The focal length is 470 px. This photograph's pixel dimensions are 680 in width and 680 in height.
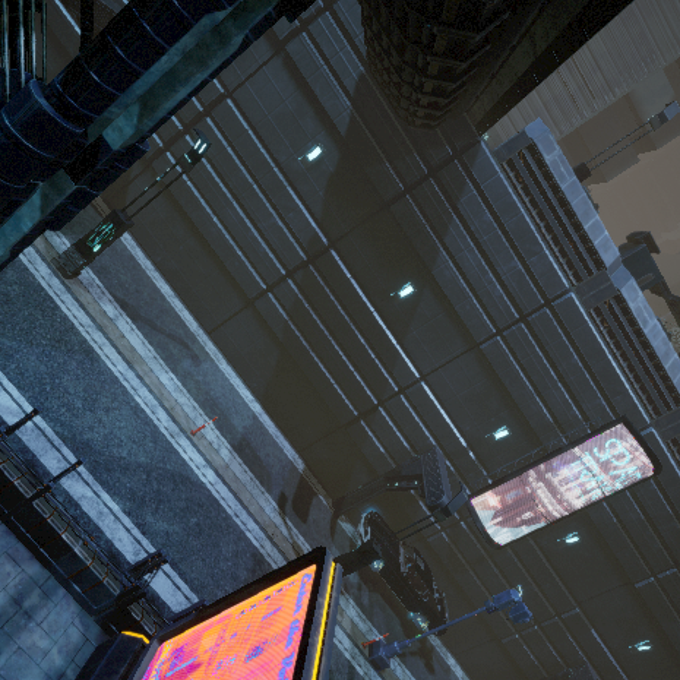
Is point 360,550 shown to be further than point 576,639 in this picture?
No

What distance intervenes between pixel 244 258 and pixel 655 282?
15.9 metres

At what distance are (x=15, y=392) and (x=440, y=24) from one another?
33.9ft

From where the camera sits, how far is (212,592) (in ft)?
36.2

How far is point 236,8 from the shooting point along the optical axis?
3773mm

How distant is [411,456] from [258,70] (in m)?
14.9

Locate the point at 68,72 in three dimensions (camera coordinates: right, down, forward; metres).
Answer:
(-1.88, -1.85, 3.27)

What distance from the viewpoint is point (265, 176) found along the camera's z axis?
16.3 metres

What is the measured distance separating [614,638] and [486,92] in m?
22.0

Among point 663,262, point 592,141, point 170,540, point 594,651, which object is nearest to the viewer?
point 170,540

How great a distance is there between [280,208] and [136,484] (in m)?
10.2

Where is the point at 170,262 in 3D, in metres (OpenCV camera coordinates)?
(-6.40, -2.90, 17.64)

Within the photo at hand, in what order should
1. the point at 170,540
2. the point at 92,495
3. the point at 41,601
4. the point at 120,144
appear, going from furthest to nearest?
1. the point at 170,540
2. the point at 92,495
3. the point at 41,601
4. the point at 120,144

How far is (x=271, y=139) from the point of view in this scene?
16.2 metres

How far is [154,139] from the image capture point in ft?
53.8

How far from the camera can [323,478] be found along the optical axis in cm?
1928

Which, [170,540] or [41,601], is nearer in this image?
[41,601]

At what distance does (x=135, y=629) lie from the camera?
8286 mm

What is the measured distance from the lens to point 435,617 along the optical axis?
17434mm

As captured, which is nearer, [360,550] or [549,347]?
[360,550]

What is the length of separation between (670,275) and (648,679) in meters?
39.8

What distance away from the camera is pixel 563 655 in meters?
20.0

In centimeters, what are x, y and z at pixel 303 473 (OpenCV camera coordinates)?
(-147, 532, 1852)
